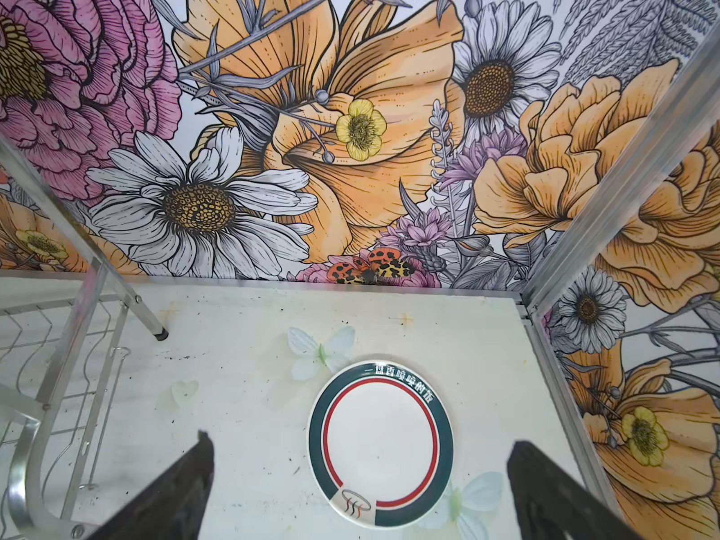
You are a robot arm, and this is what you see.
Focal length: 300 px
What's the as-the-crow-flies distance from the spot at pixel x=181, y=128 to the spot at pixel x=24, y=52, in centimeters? approx. 14.2 cm
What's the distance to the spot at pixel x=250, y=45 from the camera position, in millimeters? approx. 312 mm
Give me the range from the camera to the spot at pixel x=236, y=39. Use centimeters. approx. 30.9 cm
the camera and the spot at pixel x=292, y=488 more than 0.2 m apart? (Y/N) Y
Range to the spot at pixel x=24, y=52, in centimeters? approx. 31.6 cm
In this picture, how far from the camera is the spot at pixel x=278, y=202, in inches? approx. 17.2 in
